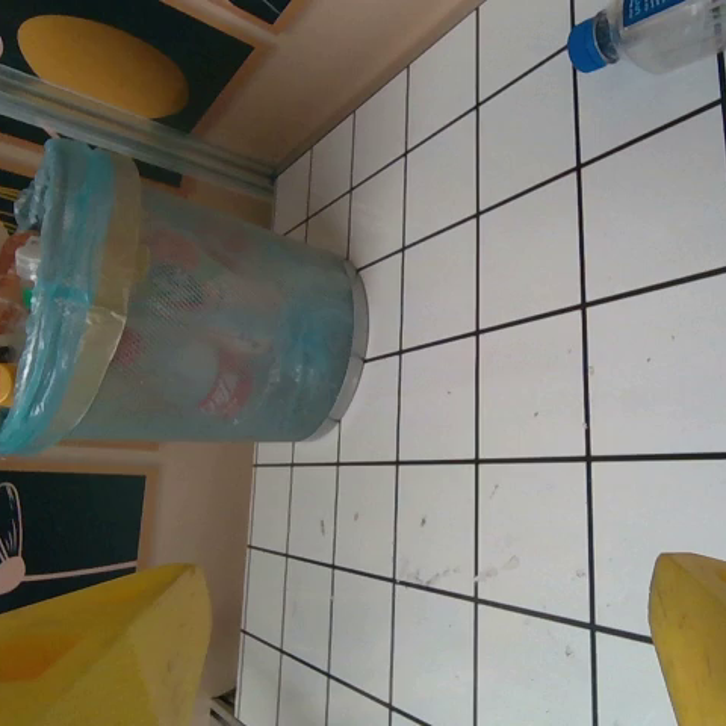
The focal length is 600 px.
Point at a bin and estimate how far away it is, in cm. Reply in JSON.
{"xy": [186, 324], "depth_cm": 47.7}
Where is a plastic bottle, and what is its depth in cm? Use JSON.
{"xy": [663, 34], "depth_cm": 32.9}
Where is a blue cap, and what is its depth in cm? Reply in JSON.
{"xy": [583, 41], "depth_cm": 37.2}
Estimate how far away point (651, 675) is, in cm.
32.4
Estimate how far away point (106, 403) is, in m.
0.47
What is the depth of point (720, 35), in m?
0.33
